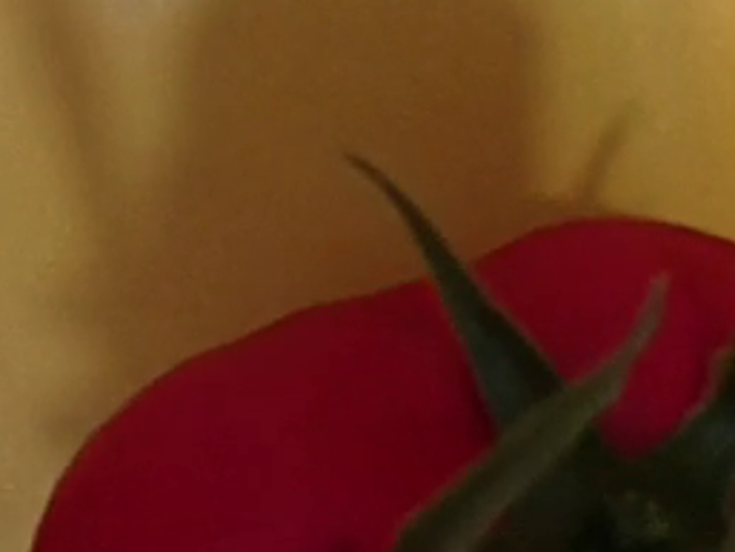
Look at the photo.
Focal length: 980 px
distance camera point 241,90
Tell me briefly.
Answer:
The camera is 96 mm from point 241,90.
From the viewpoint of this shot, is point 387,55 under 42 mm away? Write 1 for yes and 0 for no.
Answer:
0
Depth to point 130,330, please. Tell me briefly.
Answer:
103 mm, roughly.
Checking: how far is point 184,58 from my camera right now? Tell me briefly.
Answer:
About 95 mm.
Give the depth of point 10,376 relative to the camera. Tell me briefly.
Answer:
Around 103 mm.
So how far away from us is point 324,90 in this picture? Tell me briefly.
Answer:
Approximately 97 mm.
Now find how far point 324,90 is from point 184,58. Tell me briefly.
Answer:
15 mm
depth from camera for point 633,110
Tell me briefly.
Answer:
It's about 98 mm away.
